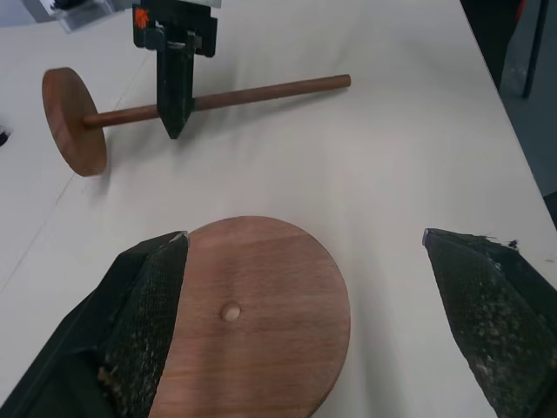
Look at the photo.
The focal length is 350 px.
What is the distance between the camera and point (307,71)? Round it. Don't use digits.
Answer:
thirty-six centimetres
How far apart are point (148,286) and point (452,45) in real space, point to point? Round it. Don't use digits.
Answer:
thirty-eight centimetres
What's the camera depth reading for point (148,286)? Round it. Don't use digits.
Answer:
seven centimetres
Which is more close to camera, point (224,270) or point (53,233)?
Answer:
point (224,270)
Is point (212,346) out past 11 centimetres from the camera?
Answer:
yes
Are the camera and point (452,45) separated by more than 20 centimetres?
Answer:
yes
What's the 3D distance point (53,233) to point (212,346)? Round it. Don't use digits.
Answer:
twenty centimetres
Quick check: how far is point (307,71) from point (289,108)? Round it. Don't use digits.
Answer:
six centimetres
